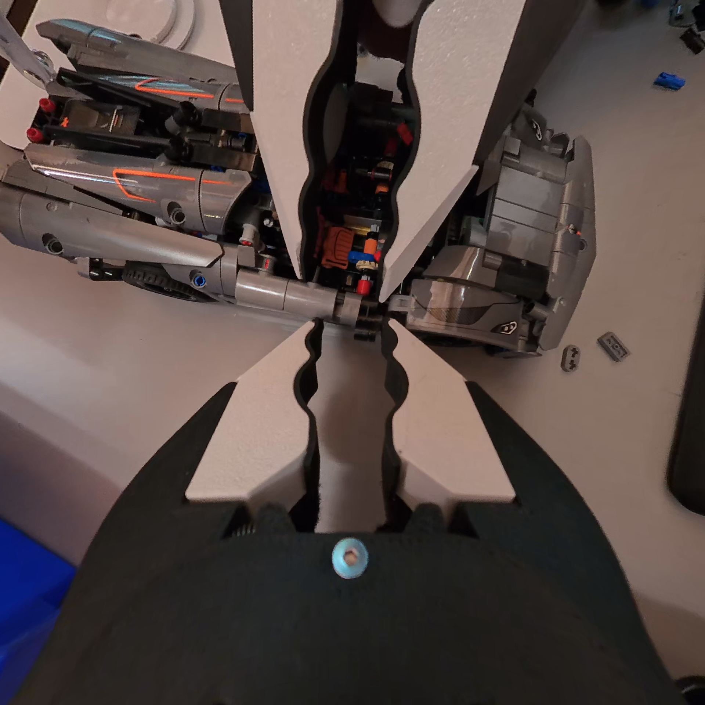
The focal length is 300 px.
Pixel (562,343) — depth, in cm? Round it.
18 cm
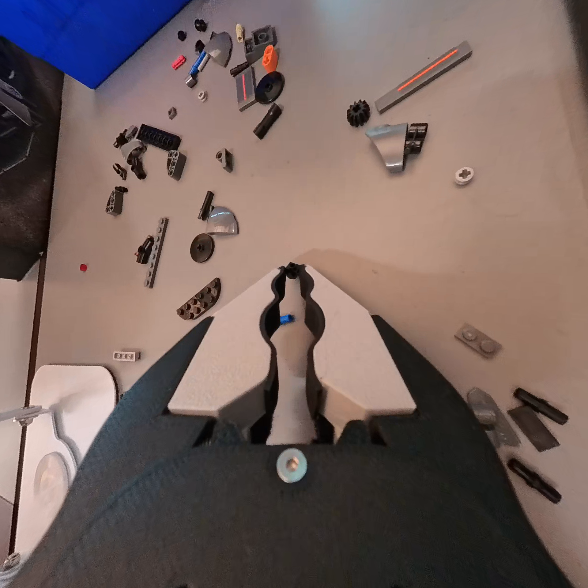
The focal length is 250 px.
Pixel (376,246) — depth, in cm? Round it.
14 cm
